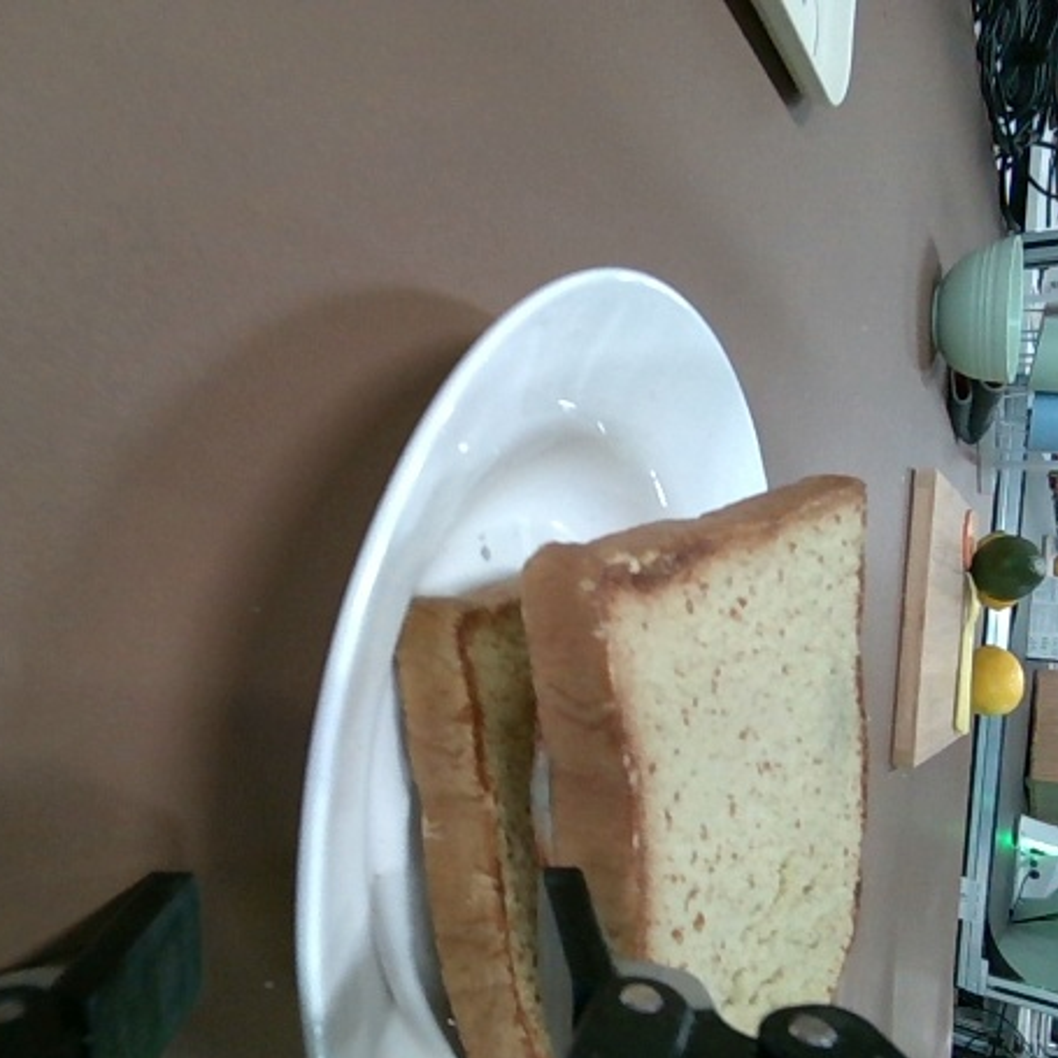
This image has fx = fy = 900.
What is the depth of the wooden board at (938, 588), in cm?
75.1
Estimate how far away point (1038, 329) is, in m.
0.979
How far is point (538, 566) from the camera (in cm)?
16.3
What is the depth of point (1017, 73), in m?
1.035
